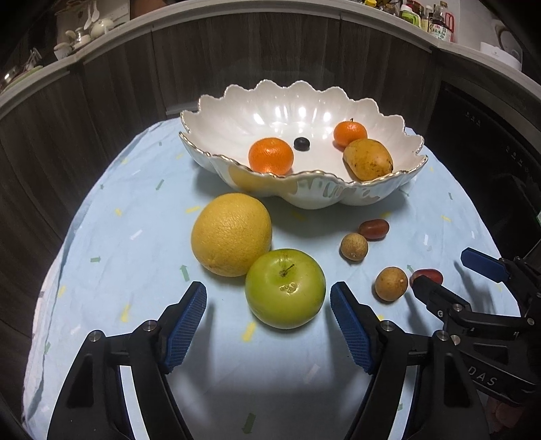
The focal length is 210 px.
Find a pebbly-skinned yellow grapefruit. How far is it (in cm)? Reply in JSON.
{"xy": [232, 234], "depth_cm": 11.9}
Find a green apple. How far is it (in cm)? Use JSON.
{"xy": [285, 288], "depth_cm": 10.4}
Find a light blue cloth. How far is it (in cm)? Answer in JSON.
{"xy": [135, 210], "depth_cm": 18.8}
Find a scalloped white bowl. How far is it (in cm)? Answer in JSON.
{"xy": [304, 196], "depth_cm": 14.1}
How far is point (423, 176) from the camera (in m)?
0.235
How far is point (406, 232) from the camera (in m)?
0.176
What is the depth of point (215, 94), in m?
0.567
